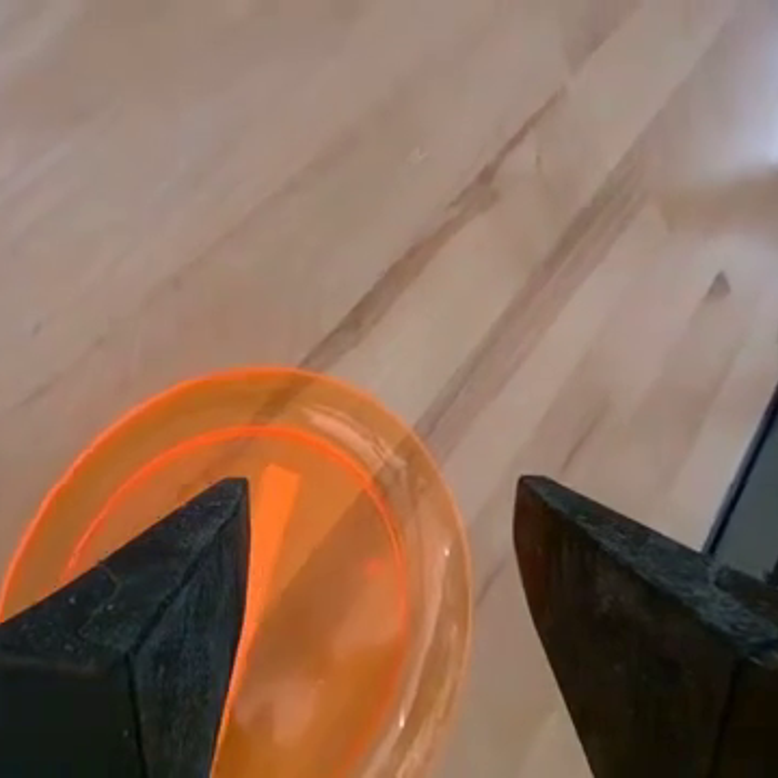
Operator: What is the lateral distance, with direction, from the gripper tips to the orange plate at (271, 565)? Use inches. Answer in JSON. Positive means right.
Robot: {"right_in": -1.0}
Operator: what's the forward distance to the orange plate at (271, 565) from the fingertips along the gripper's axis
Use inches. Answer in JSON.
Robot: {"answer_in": 3.4}
